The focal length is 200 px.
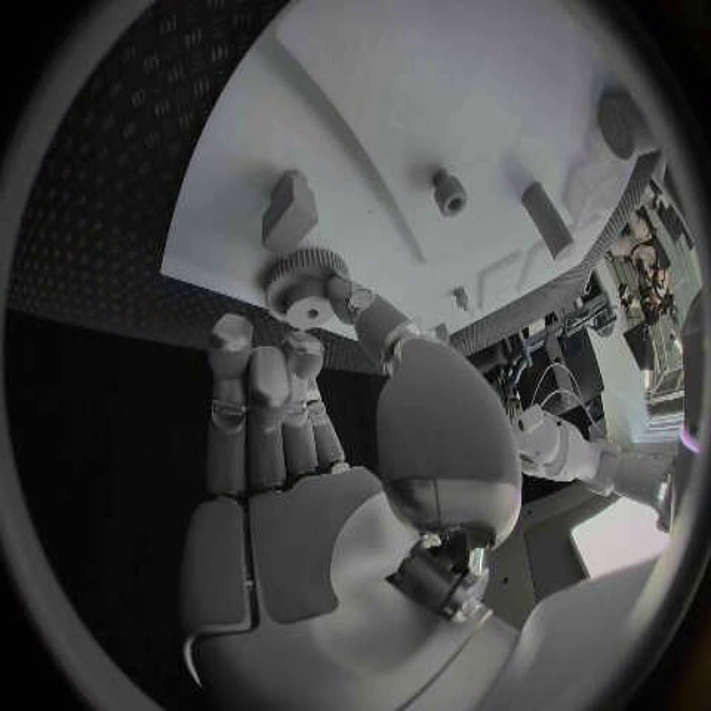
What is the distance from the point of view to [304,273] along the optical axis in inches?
4.63

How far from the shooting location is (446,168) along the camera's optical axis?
7.2 cm

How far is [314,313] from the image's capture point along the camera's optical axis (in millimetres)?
144

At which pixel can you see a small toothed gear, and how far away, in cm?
(304, 283), 12.3 cm

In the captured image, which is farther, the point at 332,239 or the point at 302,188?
the point at 332,239

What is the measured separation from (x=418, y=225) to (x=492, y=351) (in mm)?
1532

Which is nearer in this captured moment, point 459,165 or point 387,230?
point 459,165

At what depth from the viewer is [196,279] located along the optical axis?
0.340 ft

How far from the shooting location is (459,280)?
0.602 feet

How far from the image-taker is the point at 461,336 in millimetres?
404

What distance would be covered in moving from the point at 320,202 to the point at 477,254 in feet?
0.453

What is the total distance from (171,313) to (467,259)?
0.825ft

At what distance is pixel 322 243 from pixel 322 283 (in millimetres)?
21

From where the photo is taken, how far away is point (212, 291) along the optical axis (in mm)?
119

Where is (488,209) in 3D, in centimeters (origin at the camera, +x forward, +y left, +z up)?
(9.7, -8.9, 7.5)

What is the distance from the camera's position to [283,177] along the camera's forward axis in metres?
0.071

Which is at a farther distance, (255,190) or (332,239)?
(332,239)

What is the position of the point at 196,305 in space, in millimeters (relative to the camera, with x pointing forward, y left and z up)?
(124, 116, 30)
